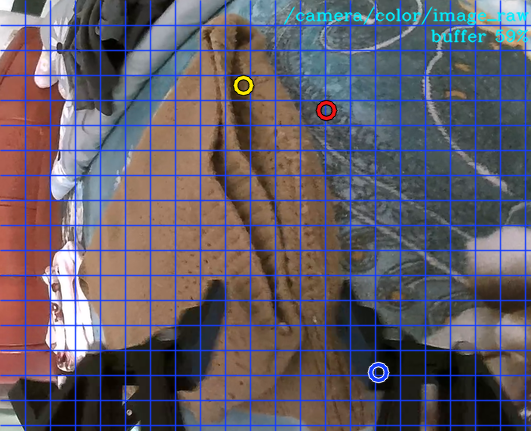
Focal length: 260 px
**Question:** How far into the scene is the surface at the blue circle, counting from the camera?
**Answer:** Its depth is about 5.8 centimeters.

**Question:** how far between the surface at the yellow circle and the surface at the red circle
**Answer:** Roughly 5.1 centimeters in a straight line.

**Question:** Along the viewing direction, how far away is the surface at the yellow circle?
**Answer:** It's roughly 13.6 centimeters from the lens.

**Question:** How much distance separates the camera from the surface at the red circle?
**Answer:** 13.2 centimeters, roughly.

